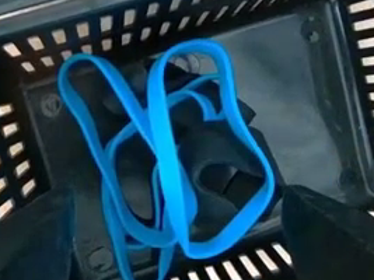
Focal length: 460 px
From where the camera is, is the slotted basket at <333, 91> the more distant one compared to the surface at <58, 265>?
yes
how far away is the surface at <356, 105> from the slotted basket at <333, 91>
1.1 cm
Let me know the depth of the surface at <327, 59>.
18.5 cm
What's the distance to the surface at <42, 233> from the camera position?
7.6 cm
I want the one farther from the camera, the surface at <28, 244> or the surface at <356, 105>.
the surface at <356, 105>
